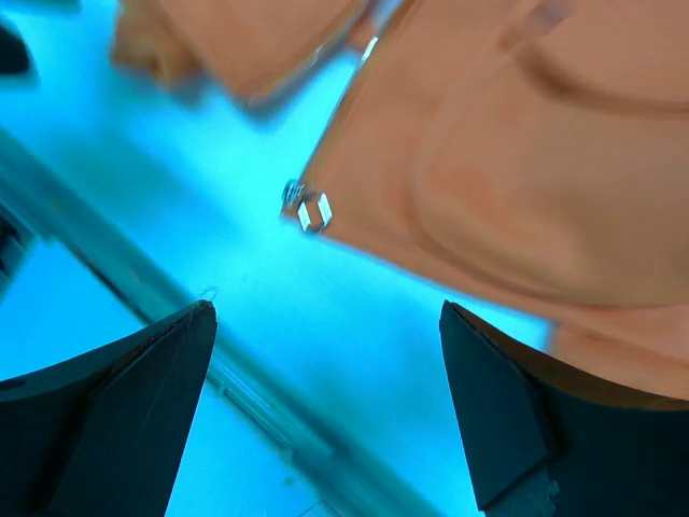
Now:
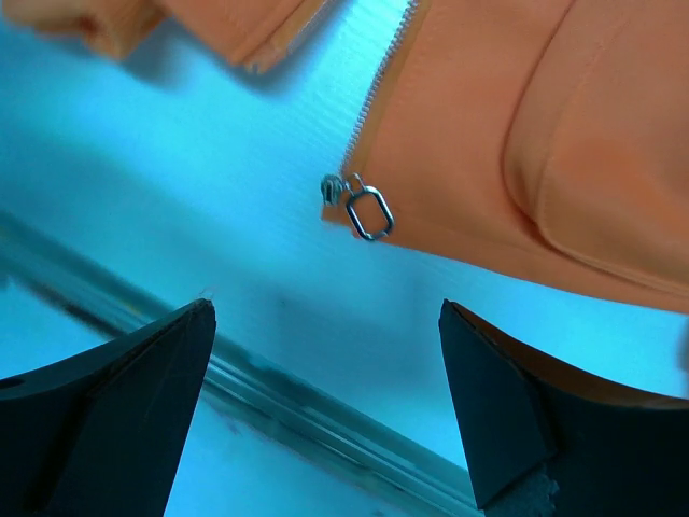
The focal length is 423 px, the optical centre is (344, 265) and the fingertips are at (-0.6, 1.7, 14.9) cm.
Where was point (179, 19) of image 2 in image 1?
[206, 61]
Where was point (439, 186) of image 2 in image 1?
[363, 197]
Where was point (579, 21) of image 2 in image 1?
[455, 95]
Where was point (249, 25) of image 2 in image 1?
[249, 69]
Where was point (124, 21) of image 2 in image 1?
[173, 61]
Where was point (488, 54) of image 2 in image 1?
[401, 110]
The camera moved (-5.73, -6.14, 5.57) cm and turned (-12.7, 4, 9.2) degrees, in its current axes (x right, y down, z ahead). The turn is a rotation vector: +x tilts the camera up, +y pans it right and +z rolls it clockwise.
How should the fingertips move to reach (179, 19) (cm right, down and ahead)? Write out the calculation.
In image 1: (206, 61)
Lens distortion: small
With the camera's turn undone = (206, 61) rotated by (12.7, -4, -9.2) degrees = (104, -46)
Shift in x = 104 − 179 = -75 px
Pixels from centre = 104 − 344 = -240 px
Depth = (focal length × move right − pixels from centre × move ahead) / shift = (423 × (-5.73) − (-240) × 5.57) / (-75) = (-2423.79 − (-1336.8)) / (-75) = -1086.99 / (-75) = 14.5 cm
Right of the camera ≈ -5.7 cm
Down from the camera ≈ -8.6 cm
Offset = (right, down, depth) − fingertips = (-5.7, -8.6, 14.5) − (-0.6, 1.7, 14.9) = (-5.1, -10.3, -0.4) cm
Would the fingertips close on that exact spot? no
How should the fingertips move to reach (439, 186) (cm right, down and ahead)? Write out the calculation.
In image 1: (363, 197)
Lens distortion: small
With the camera's turn undone = (363, 197) rotated by (12.7, -4, -9.2) degrees = (314, 96)
Shift in x = 314 − 439 = -125 px
Pixels from centre = 314 − 344 = -30 px
Depth = (focal length × move right − pixels from centre × move ahead) / shift = (423 × (-5.73) − (-30) × 5.57) / (-125) = (-2423.79 − (-167.1)) / (-125) = -2256.69 / (-125) = 18.1 cm
Right of the camera = (x − centre x) × depth / focal length = (439 − 344) × 18.1 / 423 = 4.1 cm
Down from the camera = (y − centre y) × depth / focal length = (186 − 265) × 18.1 / 423 = -3.4 cm
Offset = (right, down, depth) − fingertips = (4.1, -3.4, 18.1) − (-0.6, 1.7, 14.9) = (4.7, -5.1, 3.2) cm
Would the fingertips close on that exact spot? no
